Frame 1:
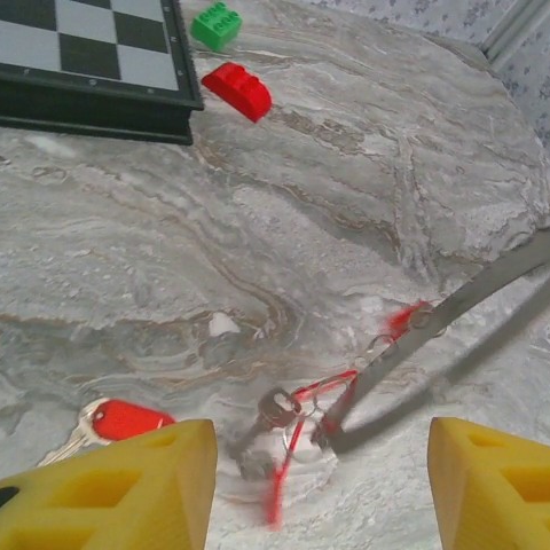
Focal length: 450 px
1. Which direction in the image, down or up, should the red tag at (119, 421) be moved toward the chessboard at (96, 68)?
up
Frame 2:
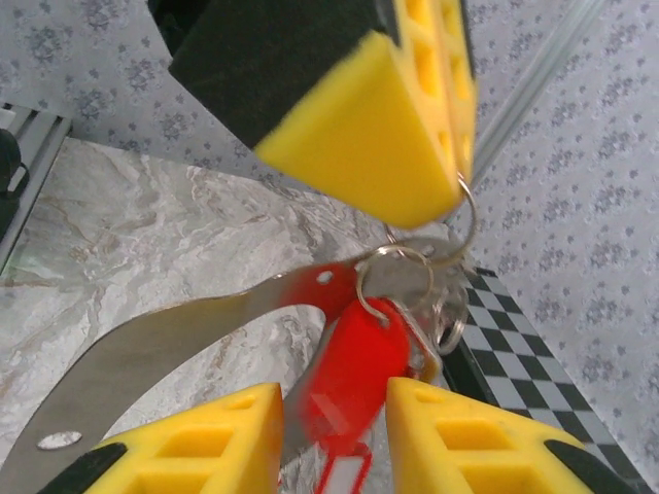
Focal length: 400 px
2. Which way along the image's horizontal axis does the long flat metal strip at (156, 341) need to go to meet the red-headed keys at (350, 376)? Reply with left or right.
right
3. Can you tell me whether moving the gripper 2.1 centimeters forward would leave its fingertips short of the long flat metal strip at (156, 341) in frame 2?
no
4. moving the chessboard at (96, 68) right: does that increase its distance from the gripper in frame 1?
no
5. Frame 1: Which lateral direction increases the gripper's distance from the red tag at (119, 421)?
right
